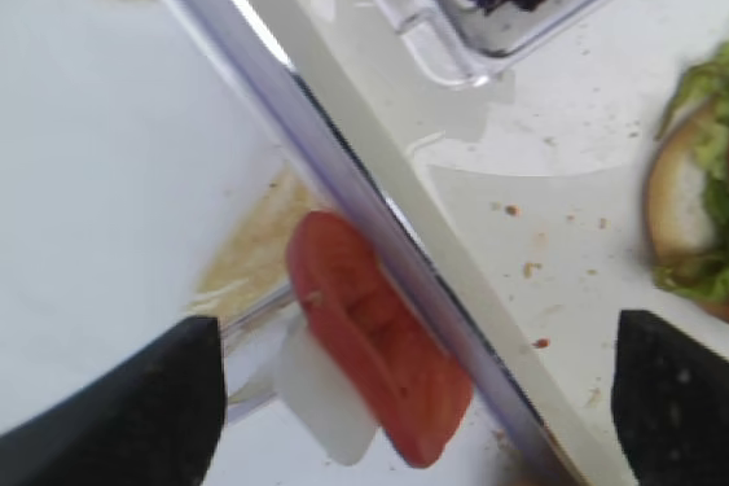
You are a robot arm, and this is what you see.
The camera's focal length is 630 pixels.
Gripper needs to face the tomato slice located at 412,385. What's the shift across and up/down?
Left by 1 mm / down by 42 mm
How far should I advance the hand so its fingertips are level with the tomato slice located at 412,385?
Roughly 48 mm
